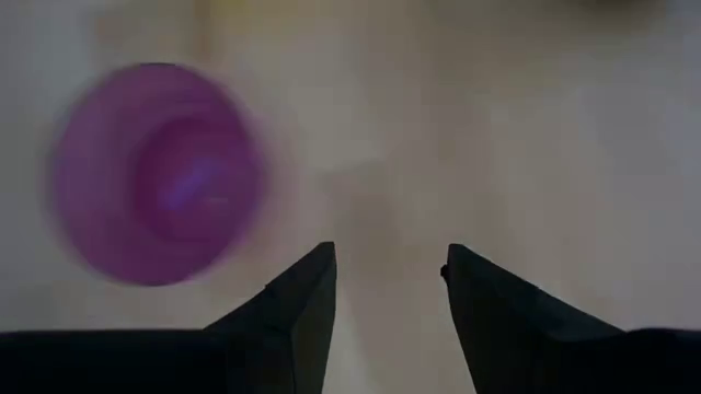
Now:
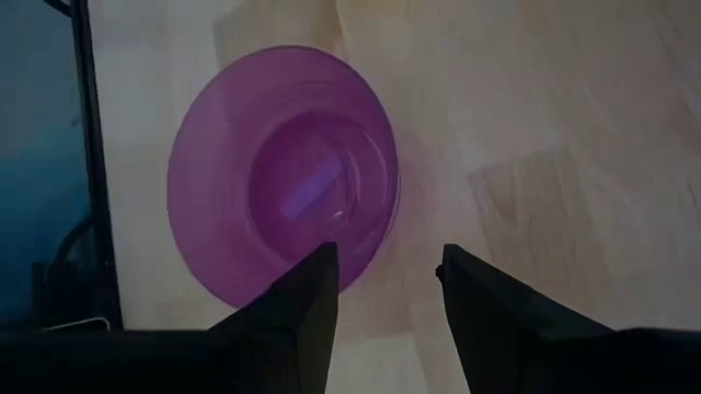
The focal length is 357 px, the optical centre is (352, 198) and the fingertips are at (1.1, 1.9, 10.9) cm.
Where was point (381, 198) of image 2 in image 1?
[253, 193]
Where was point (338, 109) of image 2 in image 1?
[212, 118]
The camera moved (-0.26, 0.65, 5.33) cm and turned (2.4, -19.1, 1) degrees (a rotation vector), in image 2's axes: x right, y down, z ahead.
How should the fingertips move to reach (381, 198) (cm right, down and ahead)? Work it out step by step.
In image 1: (253, 193)
Lens distortion: small, but the parallax is too slight for a reliable depth
Depth ≈ 17.9 cm
Right of the camera = (x - centre x) · depth / focal length = (381 - 352) · 17.9 / 357 = 1.5 cm
Down from the camera = (y - centre y) · depth / focal length = (198 - 198) · 17.9 / 357 = 0.0 cm
Offset = (right, down, depth) - fingertips = (1.5, 0.0, 17.9) - (1.1, 1.9, 10.9) = (0.4, -1.9, 7.0) cm
Is that point where the fingertips would close? no
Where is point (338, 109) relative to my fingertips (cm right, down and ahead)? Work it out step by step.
In image 1: (212, 118)
Lens distortion: small
Without the rotation = (212, 118) rotated by (-2.4, 19.1, -1) degrees = (337, 140)
Disparity in y = 140 - 109 = 31 px
Pixels from centre = 140 - 198 = -58 px
Depth = (focal length · move down - pixels from centre · move ahead) / disparity = (357 · 0.65 - (-58) · 5.33) / 31 = (232.05 - (-309.14)) / 31 = 541.19 / 31 = 17.5 cm
Right of the camera = (x - centre x) · depth / focal length = (338 - 352) · 17.5 / 357 = -0.7 cm
Down from the camera = (y - centre y) · depth / focal length = (109 - 198) · 17.5 / 357 = -4.4 cm
Offset = (right, down, depth) - fingertips = (-0.7, -4.4, 17.5) - (1.1, 1.9, 10.9) = (-1.8, -6.3, 6.6) cm
Is that point where the fingertips would close? no
